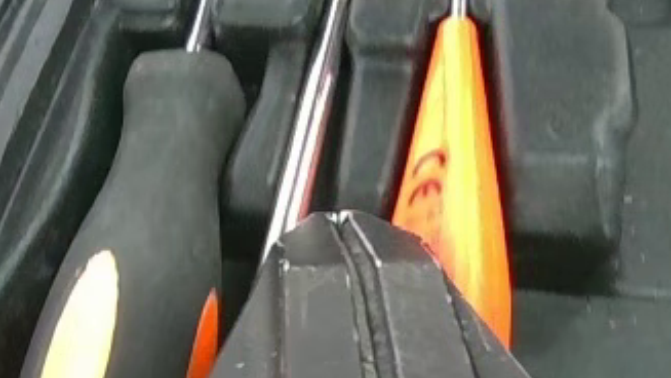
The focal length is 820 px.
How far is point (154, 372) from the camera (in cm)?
9.6
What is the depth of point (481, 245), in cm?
10.1
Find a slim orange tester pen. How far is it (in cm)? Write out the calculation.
Position in the image: (458, 185)
Edge pixels: (406, 155), (494, 143)
Span in the image = sqrt((494 - 406)^2 + (155 - 143)^2) = 89 px
Physical span: about 1.2 cm
Depth = focal length * physical span / span in the image = 820 * 1.2 / 89 = 11.1 cm
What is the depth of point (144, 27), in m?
0.134
